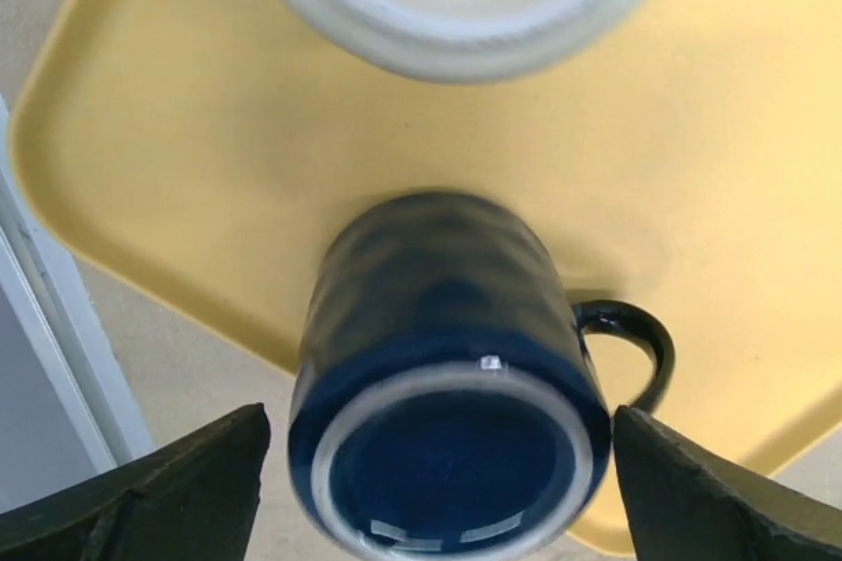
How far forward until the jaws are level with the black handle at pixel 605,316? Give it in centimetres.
6.5 centimetres

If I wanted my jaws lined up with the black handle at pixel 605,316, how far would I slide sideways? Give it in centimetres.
5.8 centimetres right

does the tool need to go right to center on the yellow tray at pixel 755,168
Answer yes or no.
yes

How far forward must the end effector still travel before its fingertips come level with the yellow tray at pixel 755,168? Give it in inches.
3.6 inches

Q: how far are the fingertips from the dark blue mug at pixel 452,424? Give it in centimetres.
1.7 centimetres

